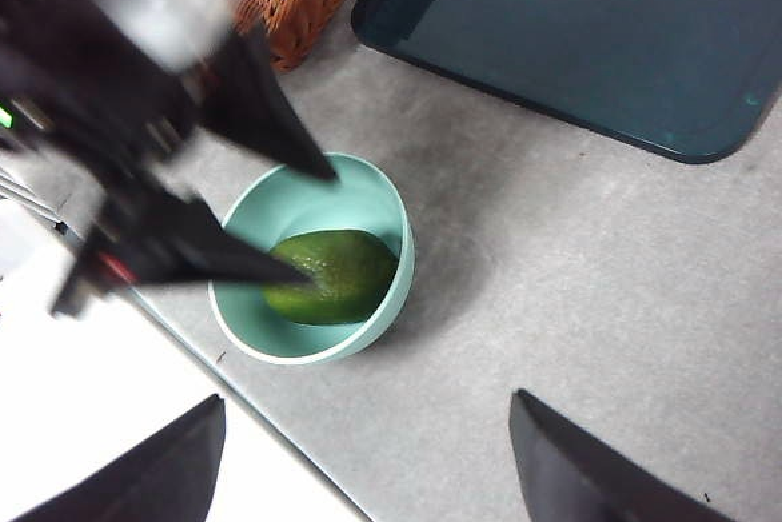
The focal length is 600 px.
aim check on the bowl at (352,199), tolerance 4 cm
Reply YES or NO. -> YES
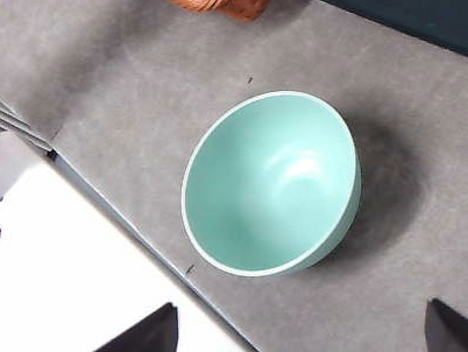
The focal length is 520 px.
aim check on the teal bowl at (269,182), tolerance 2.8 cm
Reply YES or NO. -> NO
